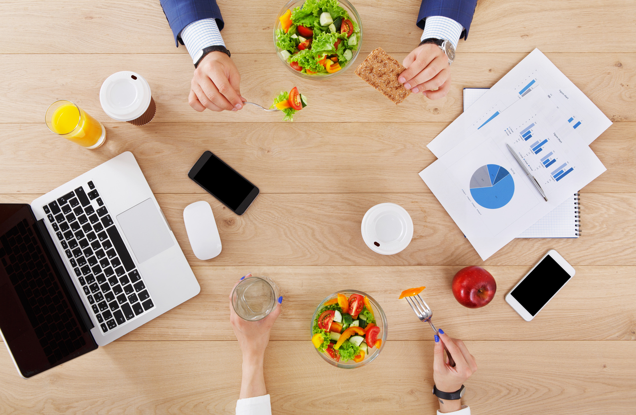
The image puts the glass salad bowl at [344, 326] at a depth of 30.8 inches.
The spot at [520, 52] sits 32.6 inches from the camera.
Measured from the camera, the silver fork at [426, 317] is 31.6 inches away.
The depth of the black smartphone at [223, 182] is 32.5 inches.
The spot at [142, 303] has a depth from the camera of 31.8 inches.
